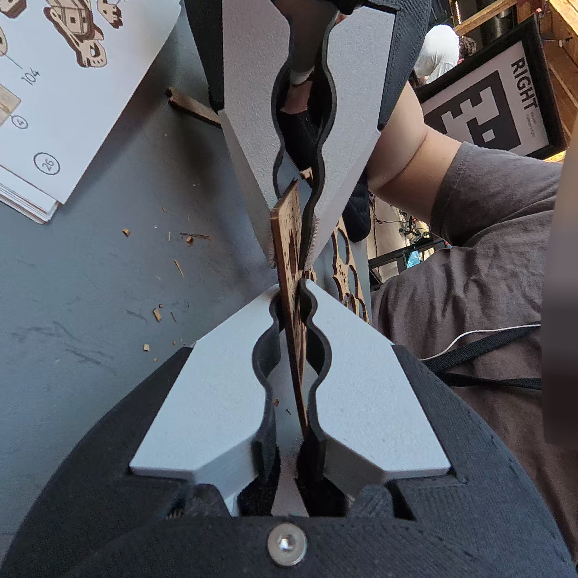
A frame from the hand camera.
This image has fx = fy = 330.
[INFO] depth at the spot at pixel <435, 319> (metres): 0.35
[INFO] line length the spot at pixel <20, 409> to the spot at pixel <235, 317> (metres): 0.06
[INFO] the grey scuffed tabletop @ <30, 303> depth (metres): 0.09
